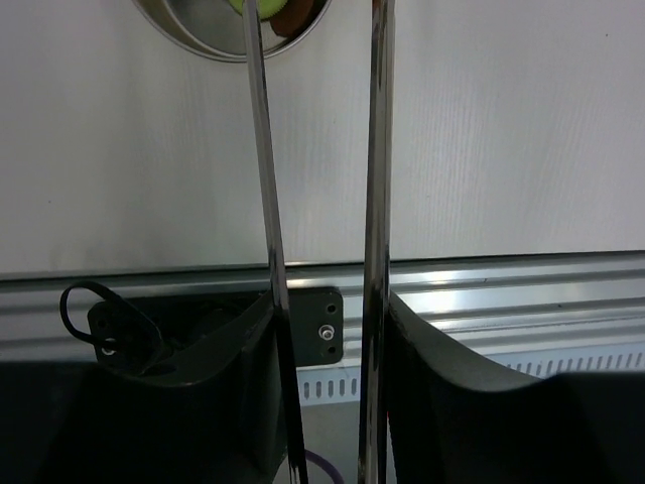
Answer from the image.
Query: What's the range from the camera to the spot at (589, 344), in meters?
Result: 0.39 meters from the camera.
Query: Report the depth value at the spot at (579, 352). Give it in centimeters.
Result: That's 39 centimeters.
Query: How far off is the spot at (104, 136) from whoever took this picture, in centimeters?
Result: Looks like 27 centimeters.
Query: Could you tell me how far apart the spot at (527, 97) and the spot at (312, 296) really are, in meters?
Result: Around 0.23 meters.
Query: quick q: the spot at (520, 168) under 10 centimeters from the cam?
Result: No
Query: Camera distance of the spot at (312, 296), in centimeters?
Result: Around 32 centimeters.
